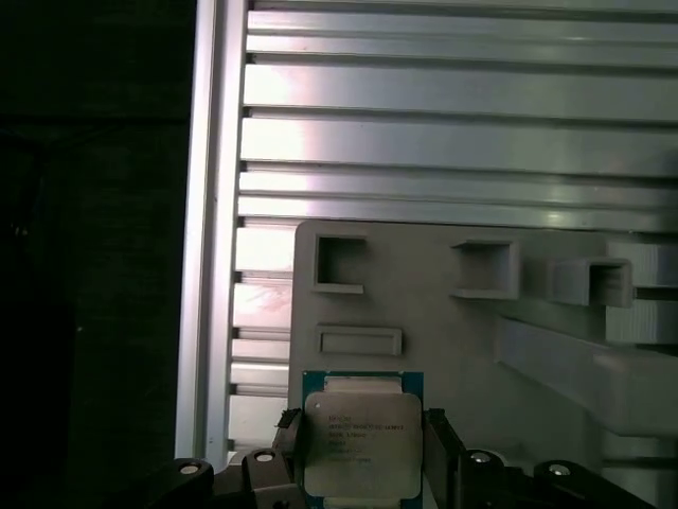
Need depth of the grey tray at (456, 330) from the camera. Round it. 29 centimetres
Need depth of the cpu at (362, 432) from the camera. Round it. 15 centimetres
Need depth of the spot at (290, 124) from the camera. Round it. 30 centimetres
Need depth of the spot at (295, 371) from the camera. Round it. 29 centimetres
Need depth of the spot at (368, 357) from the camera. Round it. 28 centimetres
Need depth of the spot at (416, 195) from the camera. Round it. 30 centimetres
